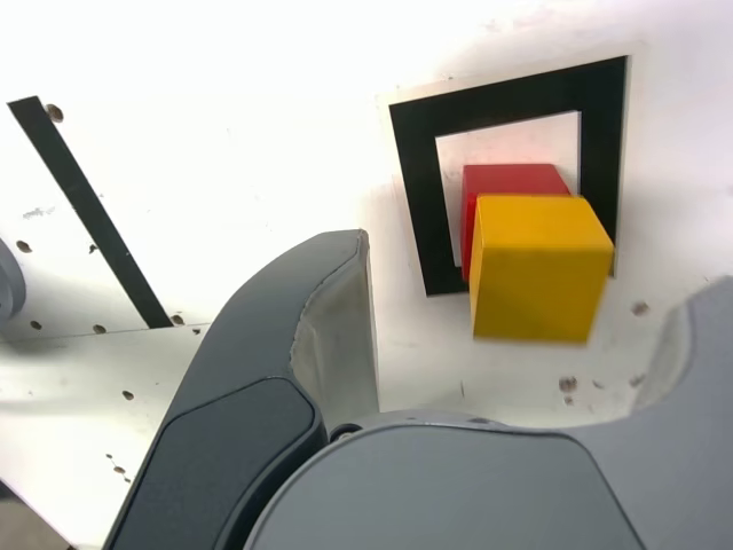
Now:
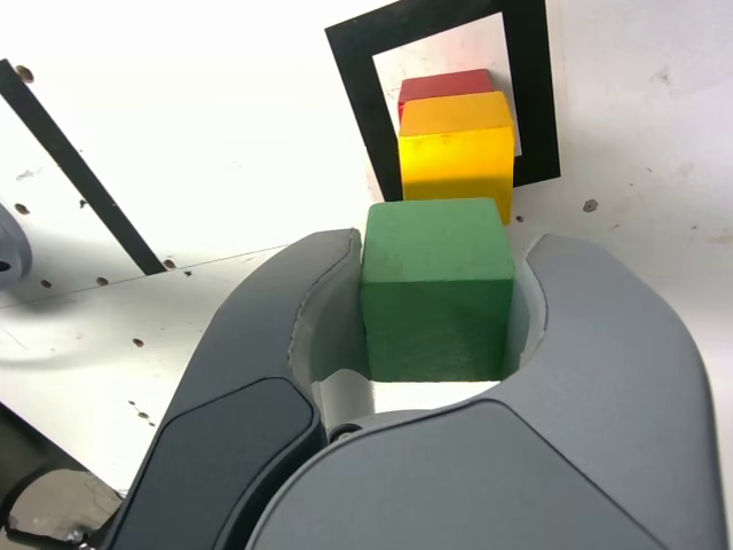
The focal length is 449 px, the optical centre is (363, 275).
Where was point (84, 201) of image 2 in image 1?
[94, 246]
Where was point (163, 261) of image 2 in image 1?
[171, 316]
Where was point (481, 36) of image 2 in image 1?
[553, 131]
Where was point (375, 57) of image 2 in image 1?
[437, 139]
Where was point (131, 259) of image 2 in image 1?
[136, 310]
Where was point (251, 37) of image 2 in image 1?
[308, 104]
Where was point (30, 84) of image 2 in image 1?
[58, 123]
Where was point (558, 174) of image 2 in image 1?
[612, 276]
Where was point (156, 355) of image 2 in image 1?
[144, 410]
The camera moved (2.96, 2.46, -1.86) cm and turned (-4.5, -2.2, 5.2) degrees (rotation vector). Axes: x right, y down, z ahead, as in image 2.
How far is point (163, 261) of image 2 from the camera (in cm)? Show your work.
Match in image 1: (171, 316)
Lens distortion: small
Corrected for the turn = (171, 316) rotated by (4.5, 2.2, -5.2) degrees = (195, 296)
Parallax in y = 296 - 261 = 35 px
Pixels from centre = 296 - 275 = 21 px
Depth = (focal length * move down - pixels from centre * move ahead) / parallax = (449 * 2.46 - 21 * (-1.86)) / 35 = (1104.54 - (-39.06)) / 35 = 1143.6 / 35 = 32.7 cm
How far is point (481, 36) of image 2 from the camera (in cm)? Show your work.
Match in image 1: (553, 131)
Lens distortion: small
Corrected for the turn = (553, 131) rotated by (4.5, 2.2, -5.2) degrees = (564, 70)
Parallax in x = 564 - 481 = 83 px
Pixels from centre = 564 - 363 = 201 px
Depth = (focal length * move right - pixels from centre * move ahead) / parallax = (449 * 2.96 - 201 * (-1.86)) / 83 = (1329.04 - (-373.86)) / 83 = 1702.9 / 83 = 20.5 cm
